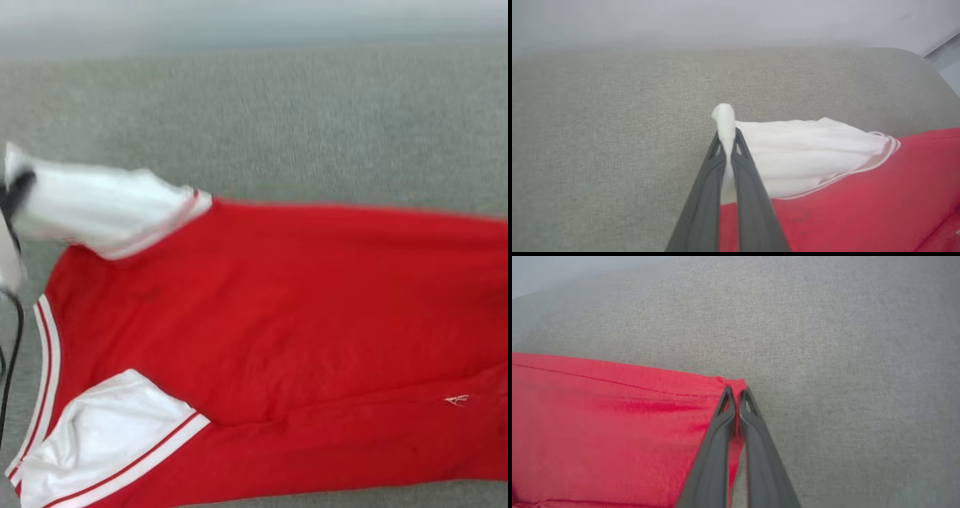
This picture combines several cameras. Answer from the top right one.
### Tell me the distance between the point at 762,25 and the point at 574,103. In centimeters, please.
around 42.1 cm

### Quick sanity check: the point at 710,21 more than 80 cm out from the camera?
no

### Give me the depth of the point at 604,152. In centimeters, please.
around 20.1 cm

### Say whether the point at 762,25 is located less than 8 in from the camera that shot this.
no

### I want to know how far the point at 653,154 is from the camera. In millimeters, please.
around 209 mm

